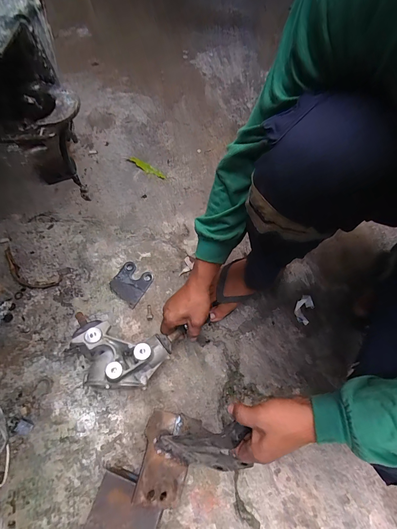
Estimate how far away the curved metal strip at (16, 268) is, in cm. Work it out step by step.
Opposite edges: (4, 250), (60, 282)
Real span ≈ 15.7 cm
Span in the image = √((60 - 4)² + (282 - 250)²) = 64 px
Focal length ≈ 280 px
Depth = focal length · real span / span in the image = 280 · 15.7 / 64 = 68.7 cm
